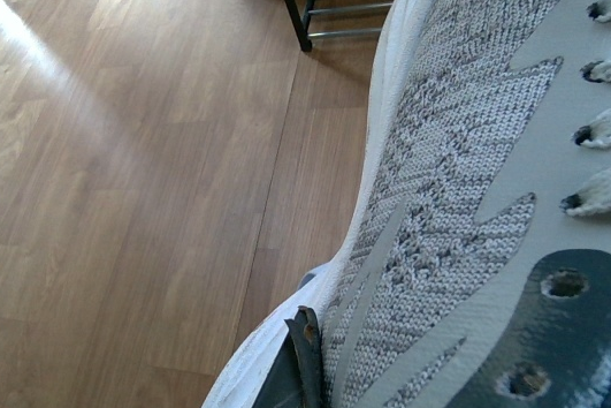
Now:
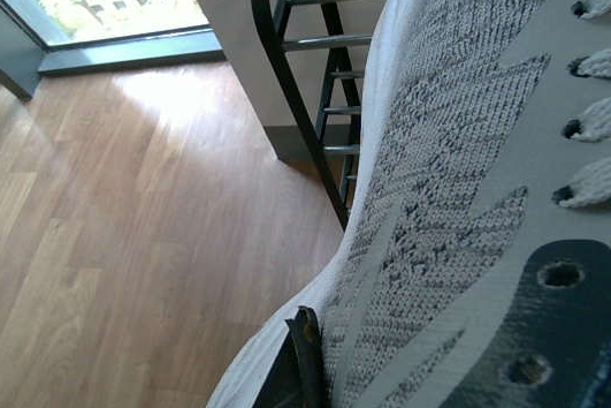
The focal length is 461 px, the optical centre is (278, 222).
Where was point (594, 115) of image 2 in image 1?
moved
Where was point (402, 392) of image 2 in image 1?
on the gripper
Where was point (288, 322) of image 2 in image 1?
on the gripper
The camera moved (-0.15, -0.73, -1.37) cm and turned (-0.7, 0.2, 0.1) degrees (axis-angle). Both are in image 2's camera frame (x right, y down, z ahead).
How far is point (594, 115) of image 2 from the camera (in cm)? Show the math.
In image 1: it moved, so can't triangulate
Estimated depth ≈ 7.0 cm
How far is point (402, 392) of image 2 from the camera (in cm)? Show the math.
In image 1: it moves with the camera, so can't triangulate
Estimated depth ≈ 6.8 cm
